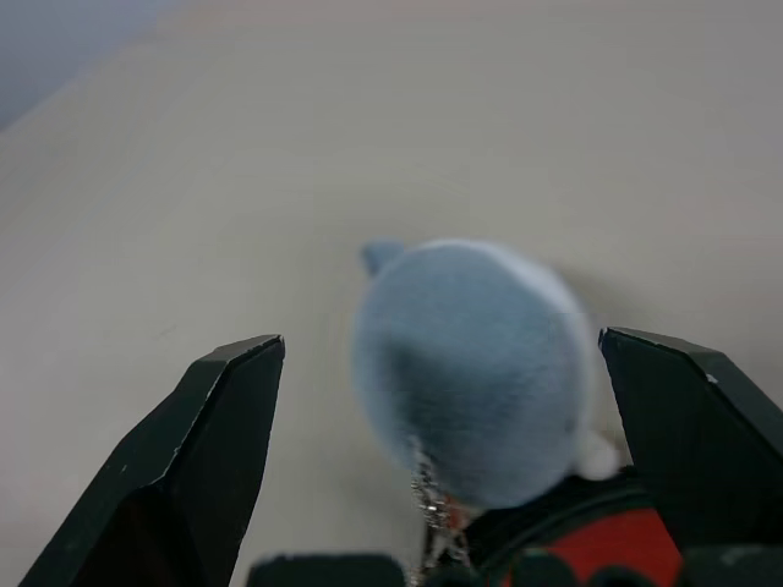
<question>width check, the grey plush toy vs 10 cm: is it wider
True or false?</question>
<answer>False</answer>
